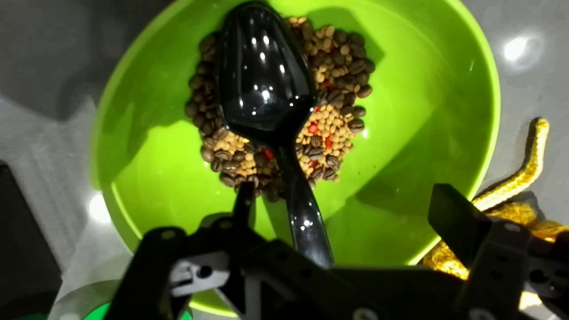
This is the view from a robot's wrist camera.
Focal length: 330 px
camera-nearest of pixel [309, 139] and the bowl seen at [427, 89] ... The bowl seen at [427, 89]
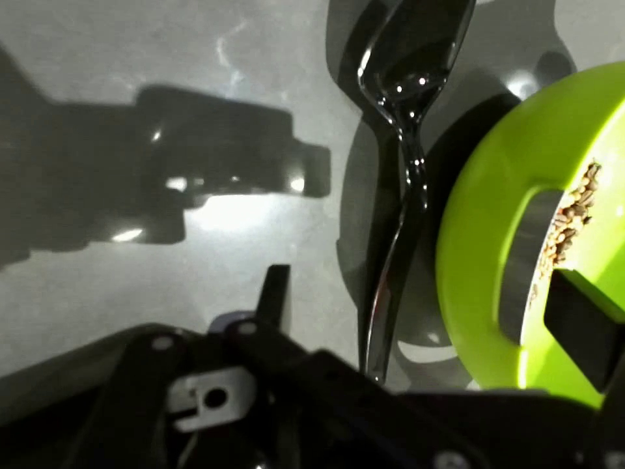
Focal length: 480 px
camera-nearest of the green bowl seen at [477, 208] and pixel [305, 363] ... Pixel [305, 363]
